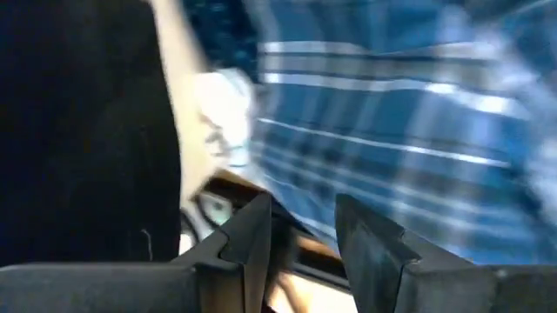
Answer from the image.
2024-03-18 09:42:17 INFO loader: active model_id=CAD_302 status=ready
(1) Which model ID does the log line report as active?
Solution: The active model ID is CAD_302.
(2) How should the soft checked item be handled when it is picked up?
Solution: Pinch a fold gently and lift slowly.
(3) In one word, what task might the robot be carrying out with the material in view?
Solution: Tidying
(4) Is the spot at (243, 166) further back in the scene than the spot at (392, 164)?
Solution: Yes.
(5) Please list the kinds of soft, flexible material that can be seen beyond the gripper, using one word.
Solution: Fabric
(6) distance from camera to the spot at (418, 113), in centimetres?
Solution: About 11.7 cm.
